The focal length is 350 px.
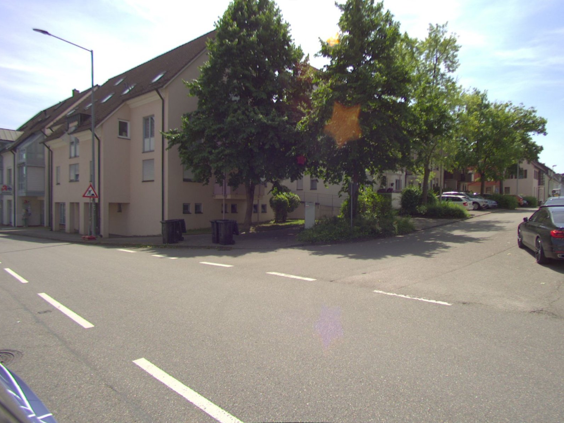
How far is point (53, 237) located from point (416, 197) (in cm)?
2543

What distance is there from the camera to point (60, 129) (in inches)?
1146

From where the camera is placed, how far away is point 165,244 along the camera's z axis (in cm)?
1573

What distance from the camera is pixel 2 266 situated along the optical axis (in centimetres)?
1090

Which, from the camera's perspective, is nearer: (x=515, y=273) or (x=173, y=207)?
(x=515, y=273)

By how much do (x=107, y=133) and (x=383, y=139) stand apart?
1741 cm

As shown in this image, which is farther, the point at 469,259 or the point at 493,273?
the point at 469,259

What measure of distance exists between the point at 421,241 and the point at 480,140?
85.2 feet

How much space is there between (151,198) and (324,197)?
15986mm

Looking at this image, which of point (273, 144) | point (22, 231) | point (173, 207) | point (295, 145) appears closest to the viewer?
point (273, 144)

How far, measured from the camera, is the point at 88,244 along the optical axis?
1797cm

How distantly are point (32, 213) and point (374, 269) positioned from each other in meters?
39.3

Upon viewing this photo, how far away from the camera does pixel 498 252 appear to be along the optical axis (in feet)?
36.9

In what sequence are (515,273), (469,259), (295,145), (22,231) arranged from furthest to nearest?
(22,231), (295,145), (469,259), (515,273)

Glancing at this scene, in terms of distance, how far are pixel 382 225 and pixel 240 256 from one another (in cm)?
759

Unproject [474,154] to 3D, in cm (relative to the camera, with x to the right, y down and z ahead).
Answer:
(1941, -559, 3457)

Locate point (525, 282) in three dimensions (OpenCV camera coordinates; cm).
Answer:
(522, 148, 735)

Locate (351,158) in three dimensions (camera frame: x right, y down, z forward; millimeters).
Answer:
(3683, -2716, 18523)

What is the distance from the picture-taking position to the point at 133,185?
23950 mm

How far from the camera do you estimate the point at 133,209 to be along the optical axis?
24.0 m

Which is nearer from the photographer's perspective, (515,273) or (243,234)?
(515,273)

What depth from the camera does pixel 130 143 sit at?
24.2 m

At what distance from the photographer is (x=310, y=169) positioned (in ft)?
73.7
